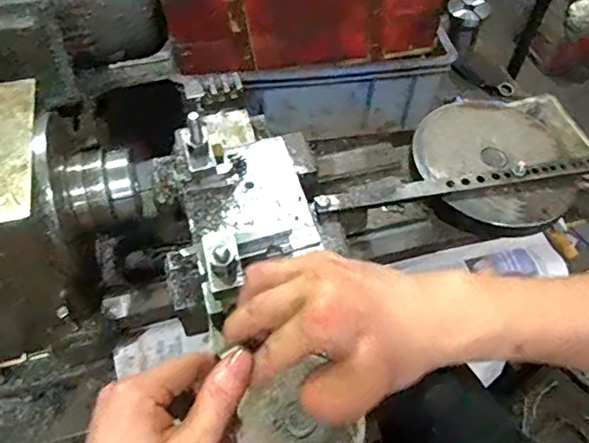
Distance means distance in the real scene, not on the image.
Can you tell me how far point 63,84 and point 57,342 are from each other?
0.307 meters

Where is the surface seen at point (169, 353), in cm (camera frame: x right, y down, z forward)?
(-14.1, 14.7, 62.1)

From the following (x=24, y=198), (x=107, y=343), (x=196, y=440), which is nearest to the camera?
(x=196, y=440)

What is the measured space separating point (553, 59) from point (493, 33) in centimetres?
24.8

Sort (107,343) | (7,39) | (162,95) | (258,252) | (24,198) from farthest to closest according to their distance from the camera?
(162,95) > (7,39) > (107,343) > (258,252) > (24,198)

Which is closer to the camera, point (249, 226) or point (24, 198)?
point (24, 198)

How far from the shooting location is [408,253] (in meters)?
0.601

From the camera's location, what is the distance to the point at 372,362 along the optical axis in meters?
0.275

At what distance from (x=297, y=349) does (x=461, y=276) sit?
4.12 inches

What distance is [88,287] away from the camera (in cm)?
52.0

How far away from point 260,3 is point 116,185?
0.317 m

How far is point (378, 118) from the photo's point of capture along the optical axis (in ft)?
2.673

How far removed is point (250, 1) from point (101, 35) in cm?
19.0

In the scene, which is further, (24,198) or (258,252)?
(258,252)

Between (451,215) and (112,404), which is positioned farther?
(451,215)

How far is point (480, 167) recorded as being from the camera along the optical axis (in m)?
0.622

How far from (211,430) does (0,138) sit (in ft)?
0.962

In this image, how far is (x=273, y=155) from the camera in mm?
555

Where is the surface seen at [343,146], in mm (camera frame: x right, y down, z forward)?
(76, -117, 822)

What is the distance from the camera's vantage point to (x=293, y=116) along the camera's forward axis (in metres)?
0.783

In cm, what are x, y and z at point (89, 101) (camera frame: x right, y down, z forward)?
(-25.4, -15.0, 65.7)

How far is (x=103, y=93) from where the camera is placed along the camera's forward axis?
0.665 meters

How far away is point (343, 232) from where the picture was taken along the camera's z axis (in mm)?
571
